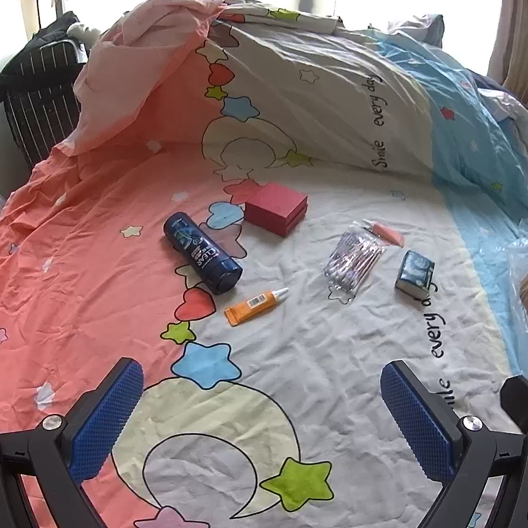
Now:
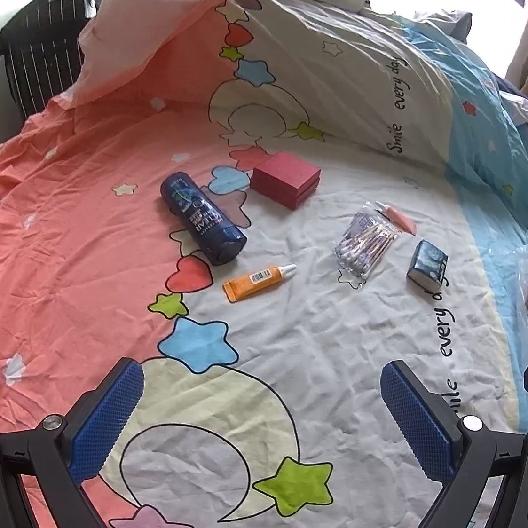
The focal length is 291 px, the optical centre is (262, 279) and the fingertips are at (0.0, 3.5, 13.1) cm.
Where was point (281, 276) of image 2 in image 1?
[275, 300]
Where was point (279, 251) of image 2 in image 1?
[273, 277]
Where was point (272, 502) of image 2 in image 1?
[277, 498]
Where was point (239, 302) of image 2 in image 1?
[239, 325]
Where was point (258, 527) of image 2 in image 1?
[267, 522]
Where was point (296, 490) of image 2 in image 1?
[299, 487]
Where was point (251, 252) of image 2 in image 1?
[248, 280]
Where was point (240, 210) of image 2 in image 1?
[236, 242]
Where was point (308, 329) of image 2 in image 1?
[302, 344]
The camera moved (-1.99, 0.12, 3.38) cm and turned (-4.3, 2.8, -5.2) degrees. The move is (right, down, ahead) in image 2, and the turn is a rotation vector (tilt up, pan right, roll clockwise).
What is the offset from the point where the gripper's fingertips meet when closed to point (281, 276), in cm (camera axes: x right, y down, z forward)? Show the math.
Same point in image 1: (275, 300)
Lens distortion: small
With the camera's turn undone = (275, 300) rotated by (4.3, -2.8, 5.2) degrees = (260, 279)
Parallax in x = 260 - 281 = -21 px
Pixels from centre = 260 - 262 = -2 px
Depth = (focal length · move right - pixels from centre · move ahead) / parallax = (291 · (-1.99) - (-2) · 3.38) / (-21) = (-579.09 - (-6.76)) / (-21) = -572.33 / (-21) = 27.3 cm
Right of the camera = (x - centre x) · depth / focal length = (281 - 262) · 27.3 / 291 = 1.8 cm
Down from the camera = (y - centre y) · depth / focal length = (276 - 279) · 27.3 / 291 = -0.3 cm
From the fingertips = (right, down, depth) - fingertips = (1.8, -0.3, 27.3) - (0.0, 3.5, 13.1) = (1.8, -3.8, 14.2) cm
Between the fingers? no
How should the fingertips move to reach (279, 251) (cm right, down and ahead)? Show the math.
Same point in image 1: (273, 277)
Lens distortion: small
With the camera's turn undone = (273, 277) rotated by (4.3, -2.8, 5.2) degrees = (260, 256)
Parallax in x = 260 - 279 = -19 px
Pixels from centre = 260 - 262 = -2 px
Depth = (focal length · move right - pixels from centre · move ahead) / parallax = (291 · (-1.99) - (-2) · 3.38) / (-19) = (-579.09 - (-6.76)) / (-19) = -572.33 / (-19) = 30.1 cm
Right of the camera = (x - centre x) · depth / focal length = (279 - 262) · 30.1 / 291 = 1.8 cm
Down from the camera = (y - centre y) · depth / focal length = (251 - 279) · 30.1 / 291 = -2.9 cm
From the fingertips = (right, down, depth) - fingertips = (1.8, -2.9, 30.1) - (0.0, 3.5, 13.1) = (1.8, -6.4, 17.0) cm
Between the fingers? no
